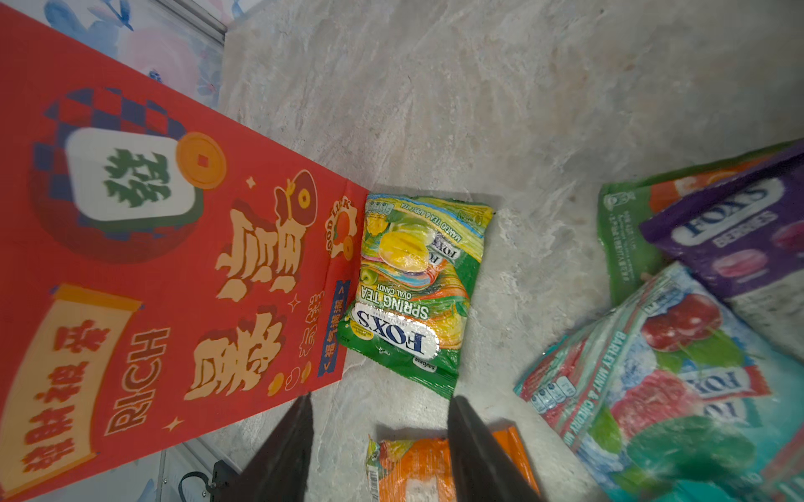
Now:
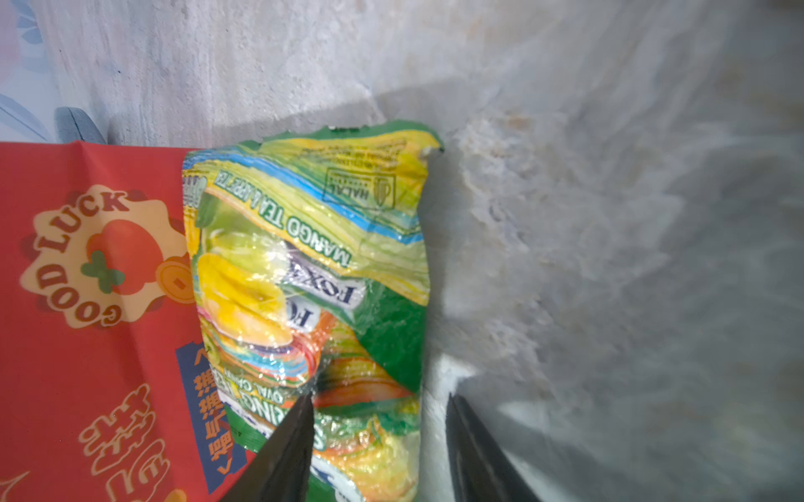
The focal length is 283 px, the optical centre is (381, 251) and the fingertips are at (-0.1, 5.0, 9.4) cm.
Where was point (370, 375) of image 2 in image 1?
[456, 284]
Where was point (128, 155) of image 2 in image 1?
[354, 187]
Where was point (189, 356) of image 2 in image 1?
[338, 287]
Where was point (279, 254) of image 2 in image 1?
[432, 234]
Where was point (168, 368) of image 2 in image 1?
[330, 289]
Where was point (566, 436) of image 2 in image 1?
[523, 312]
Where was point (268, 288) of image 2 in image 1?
[422, 247]
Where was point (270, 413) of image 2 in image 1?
[400, 305]
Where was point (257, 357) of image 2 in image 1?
[404, 277]
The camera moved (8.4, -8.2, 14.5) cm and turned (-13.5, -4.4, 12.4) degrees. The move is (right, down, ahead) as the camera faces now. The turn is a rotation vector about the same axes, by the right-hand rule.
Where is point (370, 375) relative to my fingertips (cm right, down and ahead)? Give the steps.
In image 1: (456, 284)
Lens distortion: small
Corrected for the turn = (456, 284) rotated by (13.5, 4.4, -12.4) degrees = (479, 198)
Disparity in y = 198 - 375 = -177 px
Pixels from centre = 198 - 251 = -53 px
Depth = (focal length * move down - pixels from centre * move ahead) / disparity = (283 * (-8.2) - (-53) * 14.5) / (-177) = (-2320.6 - (-768.5)) / (-177) = -1552.1 / (-177) = 8.8 cm
Right of the camera: about -0.3 cm
Down from the camera: about 3.6 cm
Offset = (right, down, depth) - fingertips = (-0.3, 3.6, 8.8) - (-0.1, 5.0, 9.4) = (-0.2, -1.4, -0.6) cm
Between the fingers? maybe
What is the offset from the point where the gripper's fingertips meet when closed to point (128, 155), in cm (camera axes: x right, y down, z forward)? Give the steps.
In image 1: (354, 187)
Lens distortion: small
Corrected for the turn = (354, 187) rotated by (13.5, 4.4, -12.4) degrees = (353, 118)
Disparity in x = 353 - 128 = 225 px
Pixels from centre = 353 - 381 = -28 px
Depth = (focal length * move right - pixels from centre * move ahead) / disparity = (283 * 8.4 - (-28) * 14.5) / 225 = (2377.2 - (-406)) / 225 = 2783.2 / 225 = 12.4 cm
Right of the camera: about -11.1 cm
Down from the camera: about -4.0 cm
Offset = (right, down, depth) - fingertips = (-11.1, -4.0, 12.4) - (-0.1, 5.0, 9.4) = (-11.0, -9.0, 3.0) cm
Between the fingers? no
